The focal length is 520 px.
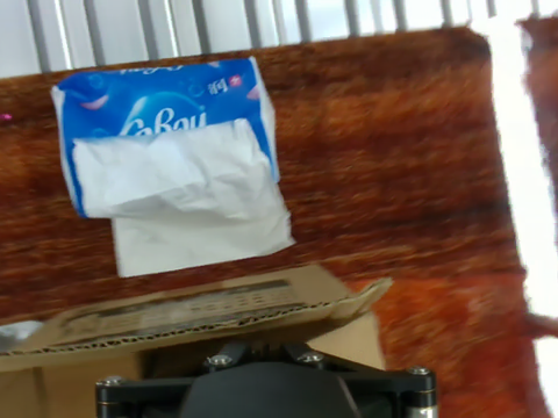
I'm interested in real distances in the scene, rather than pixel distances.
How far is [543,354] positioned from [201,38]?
389 millimetres

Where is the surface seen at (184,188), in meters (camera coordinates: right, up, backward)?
(-0.066, 0.014, -0.363)

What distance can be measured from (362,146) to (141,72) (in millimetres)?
181

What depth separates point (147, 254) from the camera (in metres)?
0.407

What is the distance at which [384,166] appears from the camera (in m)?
0.434

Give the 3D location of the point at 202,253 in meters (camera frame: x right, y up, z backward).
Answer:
(-0.060, -0.035, -0.413)

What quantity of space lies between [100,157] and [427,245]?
0.876 feet

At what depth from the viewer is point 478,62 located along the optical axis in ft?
1.458

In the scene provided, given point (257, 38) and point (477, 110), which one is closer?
point (257, 38)

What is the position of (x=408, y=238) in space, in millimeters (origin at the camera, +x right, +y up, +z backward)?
(108, -25, -438)

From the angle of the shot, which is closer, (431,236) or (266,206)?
(266,206)

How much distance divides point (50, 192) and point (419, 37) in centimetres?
31.7

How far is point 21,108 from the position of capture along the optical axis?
0.392 metres

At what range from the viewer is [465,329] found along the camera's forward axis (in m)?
0.446

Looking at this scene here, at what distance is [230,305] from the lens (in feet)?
1.077

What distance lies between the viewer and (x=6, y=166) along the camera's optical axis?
39.1 centimetres

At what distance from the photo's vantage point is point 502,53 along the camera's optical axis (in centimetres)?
44.7

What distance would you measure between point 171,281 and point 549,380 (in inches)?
13.16

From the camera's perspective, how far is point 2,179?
0.391 metres

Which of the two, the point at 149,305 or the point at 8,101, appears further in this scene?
the point at 8,101

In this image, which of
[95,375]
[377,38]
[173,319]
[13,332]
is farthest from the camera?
[377,38]

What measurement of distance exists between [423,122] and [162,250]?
23.7 centimetres

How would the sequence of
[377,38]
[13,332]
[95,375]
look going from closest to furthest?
1. [95,375]
2. [13,332]
3. [377,38]
